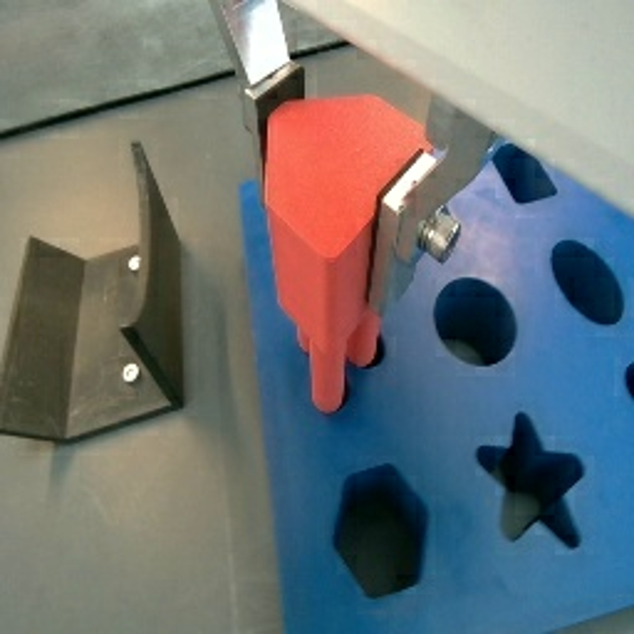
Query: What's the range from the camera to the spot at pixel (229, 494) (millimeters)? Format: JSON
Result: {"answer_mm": 227}
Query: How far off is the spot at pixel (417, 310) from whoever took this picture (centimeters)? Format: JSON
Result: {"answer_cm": 20.9}
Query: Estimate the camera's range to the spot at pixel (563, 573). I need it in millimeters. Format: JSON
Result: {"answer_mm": 150}
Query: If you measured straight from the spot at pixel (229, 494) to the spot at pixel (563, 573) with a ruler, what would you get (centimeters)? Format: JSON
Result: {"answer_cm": 16.6}
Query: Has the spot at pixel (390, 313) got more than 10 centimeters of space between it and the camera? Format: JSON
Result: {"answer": true}
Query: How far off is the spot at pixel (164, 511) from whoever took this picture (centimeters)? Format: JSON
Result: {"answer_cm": 22.6}
